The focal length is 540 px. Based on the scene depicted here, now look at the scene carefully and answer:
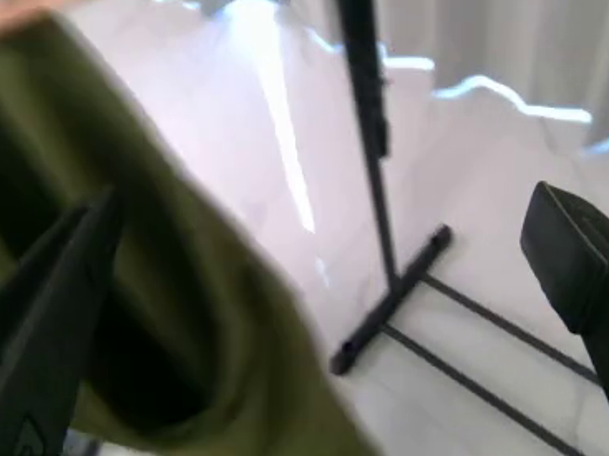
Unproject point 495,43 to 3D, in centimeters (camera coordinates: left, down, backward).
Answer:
(-46.9, -45.5, -132.5)

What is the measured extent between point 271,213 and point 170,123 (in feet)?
1.63

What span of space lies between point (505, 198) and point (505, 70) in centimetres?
35.2

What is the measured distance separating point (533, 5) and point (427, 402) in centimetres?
86.7

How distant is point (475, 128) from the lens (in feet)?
4.51

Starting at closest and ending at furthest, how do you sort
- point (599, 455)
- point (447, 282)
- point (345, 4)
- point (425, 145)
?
1. point (345, 4)
2. point (599, 455)
3. point (447, 282)
4. point (425, 145)

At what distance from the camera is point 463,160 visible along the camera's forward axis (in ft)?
4.35

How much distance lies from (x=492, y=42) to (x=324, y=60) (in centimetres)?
50.9

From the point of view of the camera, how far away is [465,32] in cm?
132.1

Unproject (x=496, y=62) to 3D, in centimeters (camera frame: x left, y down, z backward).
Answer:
(-48.8, -42.3, -136.8)

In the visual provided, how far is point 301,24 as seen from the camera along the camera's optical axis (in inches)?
68.95

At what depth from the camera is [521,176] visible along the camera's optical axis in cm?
126.9

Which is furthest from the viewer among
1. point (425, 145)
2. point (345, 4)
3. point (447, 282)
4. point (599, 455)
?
point (425, 145)

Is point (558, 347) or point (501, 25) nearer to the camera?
point (558, 347)

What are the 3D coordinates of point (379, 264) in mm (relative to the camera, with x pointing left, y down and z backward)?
(-166, 81, -1213)

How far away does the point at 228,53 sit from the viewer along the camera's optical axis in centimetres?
174.0

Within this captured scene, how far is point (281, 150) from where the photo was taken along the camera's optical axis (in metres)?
1.46

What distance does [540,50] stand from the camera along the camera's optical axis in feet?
4.07

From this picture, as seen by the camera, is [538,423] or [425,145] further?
[425,145]

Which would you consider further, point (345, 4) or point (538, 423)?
point (538, 423)

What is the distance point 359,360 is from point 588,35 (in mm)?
843

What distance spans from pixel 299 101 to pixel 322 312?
0.67 m

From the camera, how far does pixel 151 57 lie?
5.961ft
